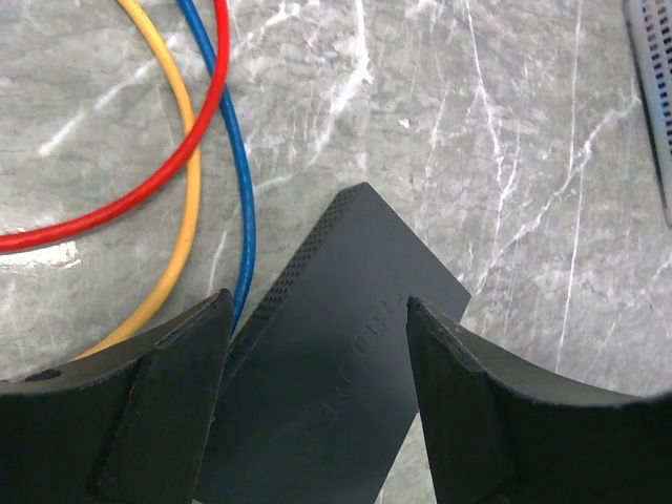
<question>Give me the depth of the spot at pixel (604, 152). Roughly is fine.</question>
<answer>approximately 41 cm</answer>
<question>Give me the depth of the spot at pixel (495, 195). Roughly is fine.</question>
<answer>approximately 31 cm</answer>
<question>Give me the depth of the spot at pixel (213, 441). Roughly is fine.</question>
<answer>approximately 16 cm</answer>
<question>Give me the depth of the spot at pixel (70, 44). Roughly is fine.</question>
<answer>approximately 17 cm</answer>
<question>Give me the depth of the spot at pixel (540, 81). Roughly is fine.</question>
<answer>approximately 35 cm</answer>
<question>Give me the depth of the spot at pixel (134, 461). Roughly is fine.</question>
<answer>approximately 8 cm</answer>
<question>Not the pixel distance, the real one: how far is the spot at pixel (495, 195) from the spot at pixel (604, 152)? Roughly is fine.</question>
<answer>approximately 19 cm</answer>
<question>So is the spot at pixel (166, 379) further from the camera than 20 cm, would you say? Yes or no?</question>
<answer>no</answer>
